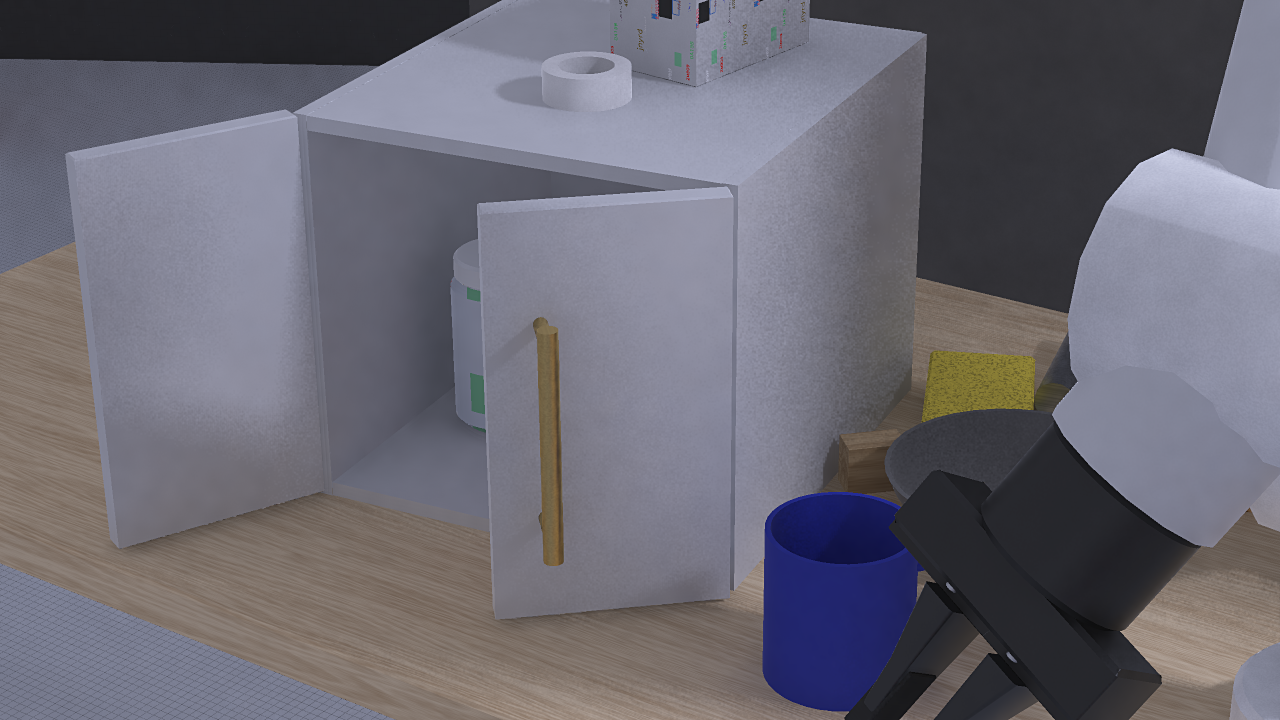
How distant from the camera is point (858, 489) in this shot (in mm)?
1419

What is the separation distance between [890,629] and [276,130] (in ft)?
1.437

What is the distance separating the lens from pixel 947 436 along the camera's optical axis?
4.648 feet

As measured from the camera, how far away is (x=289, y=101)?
4.530 meters

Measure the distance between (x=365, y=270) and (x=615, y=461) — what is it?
0.783ft

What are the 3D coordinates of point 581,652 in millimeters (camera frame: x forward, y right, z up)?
(1264, -31, -155)

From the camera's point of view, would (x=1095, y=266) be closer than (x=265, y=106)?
Yes

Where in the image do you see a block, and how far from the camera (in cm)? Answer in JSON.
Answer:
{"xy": [865, 461], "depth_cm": 141.2}

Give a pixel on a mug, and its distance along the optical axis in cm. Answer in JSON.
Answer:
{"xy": [830, 604], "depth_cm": 118.5}

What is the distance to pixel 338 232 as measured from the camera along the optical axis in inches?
54.22

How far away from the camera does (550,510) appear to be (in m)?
1.226

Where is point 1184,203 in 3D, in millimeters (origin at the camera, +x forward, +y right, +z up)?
(767, 176, 50)

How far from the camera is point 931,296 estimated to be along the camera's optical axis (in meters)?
1.688

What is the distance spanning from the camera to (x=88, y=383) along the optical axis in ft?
5.148

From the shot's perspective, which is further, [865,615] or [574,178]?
[574,178]

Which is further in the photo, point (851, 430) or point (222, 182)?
point (851, 430)

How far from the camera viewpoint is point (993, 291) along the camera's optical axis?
6.399 feet

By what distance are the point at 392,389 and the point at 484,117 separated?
0.732ft

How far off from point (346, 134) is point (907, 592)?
401 mm
